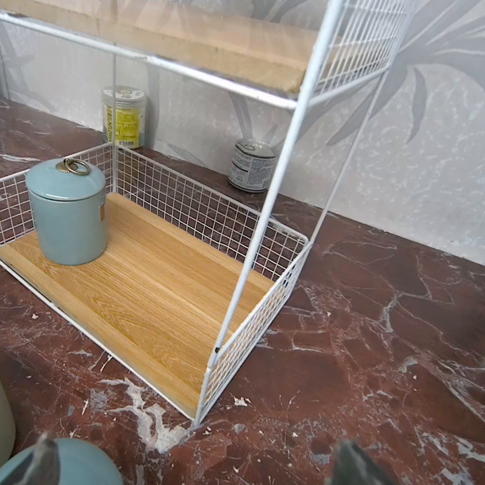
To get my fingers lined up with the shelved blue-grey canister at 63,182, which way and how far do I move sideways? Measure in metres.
left by 0.135 metres

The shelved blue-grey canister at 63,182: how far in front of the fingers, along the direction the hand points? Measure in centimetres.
about 27.6 centimetres

